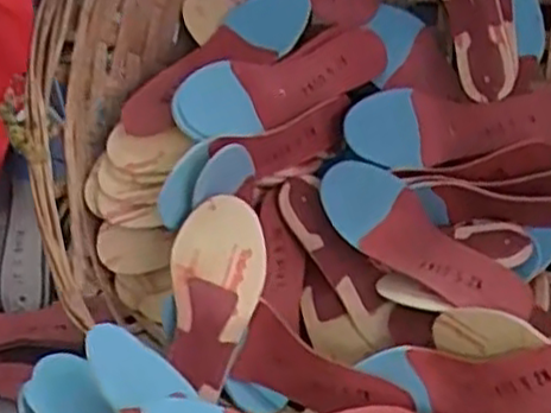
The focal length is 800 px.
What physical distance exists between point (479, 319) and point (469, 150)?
177 mm

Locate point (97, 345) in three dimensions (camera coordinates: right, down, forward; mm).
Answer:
(-129, 101, 602)

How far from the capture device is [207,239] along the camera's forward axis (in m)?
0.626

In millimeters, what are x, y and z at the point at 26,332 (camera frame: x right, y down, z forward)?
(-227, 115, 762)

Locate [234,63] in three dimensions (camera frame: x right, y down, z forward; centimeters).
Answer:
(-3.4, -12.0, 66.7)

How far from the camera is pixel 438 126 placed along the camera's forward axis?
0.694 m

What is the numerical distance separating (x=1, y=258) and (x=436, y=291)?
1.574 feet

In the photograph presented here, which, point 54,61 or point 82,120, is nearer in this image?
point 54,61

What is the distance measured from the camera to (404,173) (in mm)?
689

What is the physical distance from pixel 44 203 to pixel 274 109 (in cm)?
21.1

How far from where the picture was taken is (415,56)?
0.716 m

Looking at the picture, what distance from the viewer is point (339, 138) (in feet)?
2.339

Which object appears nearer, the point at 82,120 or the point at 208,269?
the point at 208,269

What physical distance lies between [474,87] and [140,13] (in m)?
0.300

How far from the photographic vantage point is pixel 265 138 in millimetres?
677

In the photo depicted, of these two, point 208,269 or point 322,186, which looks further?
point 322,186

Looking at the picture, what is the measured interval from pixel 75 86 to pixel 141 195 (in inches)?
4.58

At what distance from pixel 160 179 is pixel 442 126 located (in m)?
0.247

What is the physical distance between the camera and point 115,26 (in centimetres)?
69.8

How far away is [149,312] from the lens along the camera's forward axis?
2.279 feet

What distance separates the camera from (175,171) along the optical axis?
2.069 feet
